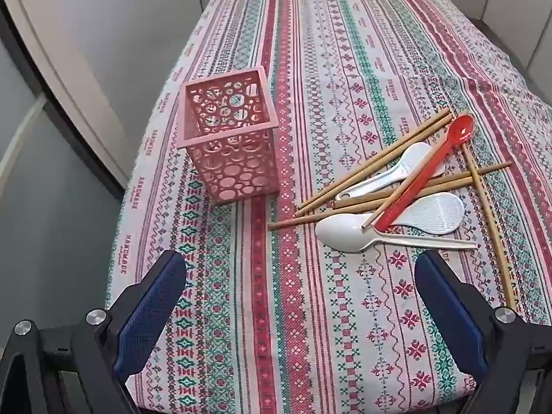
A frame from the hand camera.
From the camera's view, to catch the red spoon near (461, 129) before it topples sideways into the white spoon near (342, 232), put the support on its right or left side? Left.
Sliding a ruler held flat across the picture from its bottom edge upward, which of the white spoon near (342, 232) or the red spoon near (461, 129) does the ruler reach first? The white spoon.
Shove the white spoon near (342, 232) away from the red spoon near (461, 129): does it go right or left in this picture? Left.
